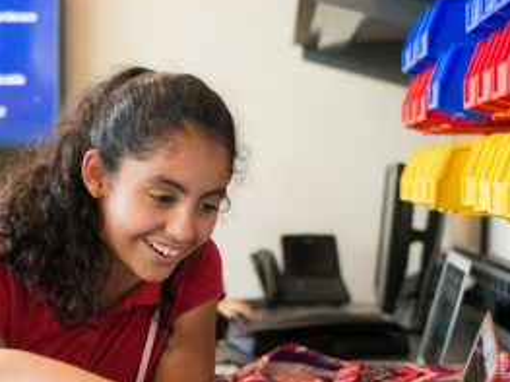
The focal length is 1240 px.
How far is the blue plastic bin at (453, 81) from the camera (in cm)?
160.7
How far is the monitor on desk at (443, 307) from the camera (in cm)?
206.6
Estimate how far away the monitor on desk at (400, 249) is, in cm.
278.3
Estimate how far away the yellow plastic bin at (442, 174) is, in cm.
176.3
